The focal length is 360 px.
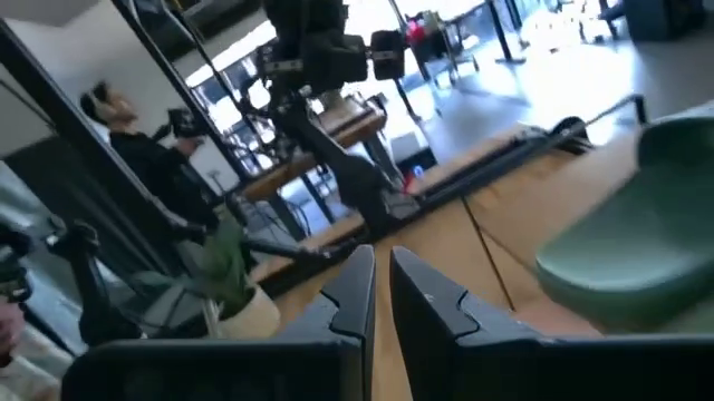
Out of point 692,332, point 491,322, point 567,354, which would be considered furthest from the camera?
point 692,332

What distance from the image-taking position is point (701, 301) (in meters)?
0.18

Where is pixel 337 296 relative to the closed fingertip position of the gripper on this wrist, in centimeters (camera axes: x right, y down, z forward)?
(-1.4, 0.1, -3.7)

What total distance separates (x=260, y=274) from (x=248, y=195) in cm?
95.9

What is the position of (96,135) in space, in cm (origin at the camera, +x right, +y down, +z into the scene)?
(-42.1, -10.7, 58.5)

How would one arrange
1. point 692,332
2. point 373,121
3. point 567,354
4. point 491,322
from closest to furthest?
point 567,354
point 491,322
point 692,332
point 373,121

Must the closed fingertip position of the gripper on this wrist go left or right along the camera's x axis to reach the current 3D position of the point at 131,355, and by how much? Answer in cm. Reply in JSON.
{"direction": "left", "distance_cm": 3.2}

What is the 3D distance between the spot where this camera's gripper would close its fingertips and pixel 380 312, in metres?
0.47

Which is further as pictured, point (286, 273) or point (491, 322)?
point (286, 273)

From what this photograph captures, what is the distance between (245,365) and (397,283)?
2.47 inches

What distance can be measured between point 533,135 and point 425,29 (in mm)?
4058

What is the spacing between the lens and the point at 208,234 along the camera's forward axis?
66.9cm

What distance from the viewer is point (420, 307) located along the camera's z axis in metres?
0.07

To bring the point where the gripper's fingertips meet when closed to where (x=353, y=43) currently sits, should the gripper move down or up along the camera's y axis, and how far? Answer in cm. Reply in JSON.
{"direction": "up", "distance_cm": 20.6}

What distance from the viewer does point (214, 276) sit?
23.39 inches

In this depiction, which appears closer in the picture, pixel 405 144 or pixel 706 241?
pixel 706 241

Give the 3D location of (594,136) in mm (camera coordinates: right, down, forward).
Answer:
(434, -118, 654)

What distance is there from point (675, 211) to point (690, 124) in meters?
0.06

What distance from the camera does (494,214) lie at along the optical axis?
0.35 m

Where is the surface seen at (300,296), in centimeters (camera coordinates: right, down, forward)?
(-10.6, 18.6, 70.5)

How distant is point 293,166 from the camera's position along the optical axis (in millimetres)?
1756

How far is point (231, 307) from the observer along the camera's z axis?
63.5 centimetres

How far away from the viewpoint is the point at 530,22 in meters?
4.35

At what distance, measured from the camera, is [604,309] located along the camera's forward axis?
0.20 metres

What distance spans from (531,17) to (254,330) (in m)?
5.00

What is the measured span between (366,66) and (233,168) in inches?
65.43
